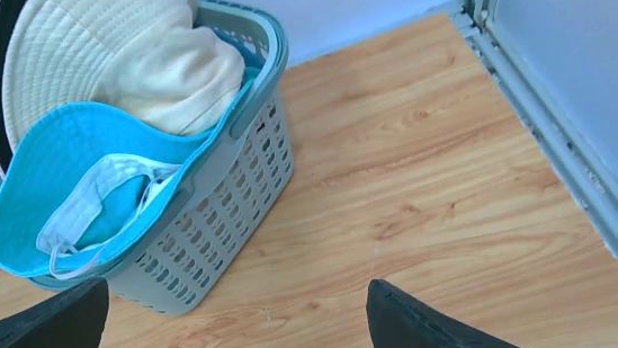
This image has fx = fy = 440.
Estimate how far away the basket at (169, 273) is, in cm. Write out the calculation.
Actual size: about 28.2 cm
Edge pixels: (158, 310), (273, 19)
Size in the image = sqrt((273 - 158)^2 + (310 - 19)^2) = 313 px
Depth = focal length * actual size / size in the image = 440 * 28.2 / 313 = 39.6 cm
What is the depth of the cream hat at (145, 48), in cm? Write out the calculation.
Actual size: about 15.7 cm
Edge pixels: (5, 60), (224, 42)
Size in the image = sqrt((224 - 5)^2 + (60 - 42)^2) = 220 px
Depth = focal length * actual size / size in the image = 440 * 15.7 / 220 = 31.4 cm
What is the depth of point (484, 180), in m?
0.439
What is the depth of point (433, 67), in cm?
52.4
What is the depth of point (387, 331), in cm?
12.9
